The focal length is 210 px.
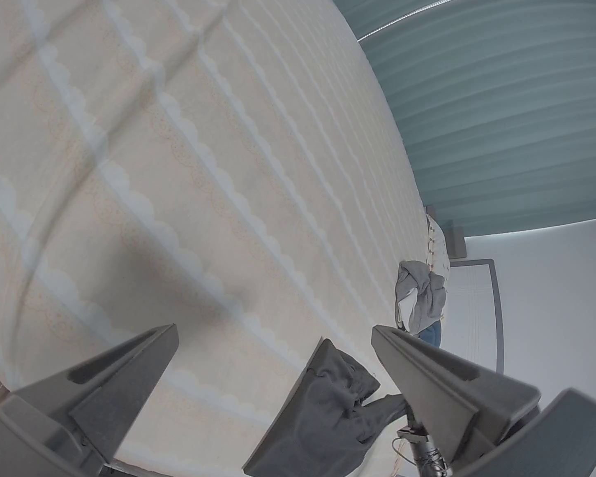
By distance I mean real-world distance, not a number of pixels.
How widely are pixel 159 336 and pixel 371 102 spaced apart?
34.83 inches

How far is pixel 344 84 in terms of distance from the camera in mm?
482

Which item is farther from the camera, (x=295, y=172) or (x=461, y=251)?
(x=461, y=251)

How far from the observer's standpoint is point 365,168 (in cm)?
48.1

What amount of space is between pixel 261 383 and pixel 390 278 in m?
0.450

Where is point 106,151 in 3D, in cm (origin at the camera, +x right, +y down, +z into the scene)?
(-13.2, -6.0, 10.5)

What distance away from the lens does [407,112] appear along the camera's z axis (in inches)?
47.93

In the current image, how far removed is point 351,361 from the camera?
0.336 meters

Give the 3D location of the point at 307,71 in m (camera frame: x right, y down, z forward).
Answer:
(0.026, -0.312, 0.336)

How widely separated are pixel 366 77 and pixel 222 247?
0.948 metres

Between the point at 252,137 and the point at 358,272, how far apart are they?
0.293m

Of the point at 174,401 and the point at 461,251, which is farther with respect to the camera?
the point at 461,251

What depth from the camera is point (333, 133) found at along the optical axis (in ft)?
1.230

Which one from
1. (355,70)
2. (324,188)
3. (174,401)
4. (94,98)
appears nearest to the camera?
(94,98)

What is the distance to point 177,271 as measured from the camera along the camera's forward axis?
14.6cm

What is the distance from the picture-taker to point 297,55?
0.317m

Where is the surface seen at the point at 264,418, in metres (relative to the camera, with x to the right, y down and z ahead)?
(-0.032, 0.202, 0.195)

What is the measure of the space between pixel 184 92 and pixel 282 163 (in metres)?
0.137

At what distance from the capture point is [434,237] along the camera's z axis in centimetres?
125.8

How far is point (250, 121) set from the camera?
0.216 meters

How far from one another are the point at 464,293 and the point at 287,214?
1581 millimetres

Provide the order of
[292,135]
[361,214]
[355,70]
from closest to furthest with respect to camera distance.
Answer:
[292,135] < [361,214] < [355,70]
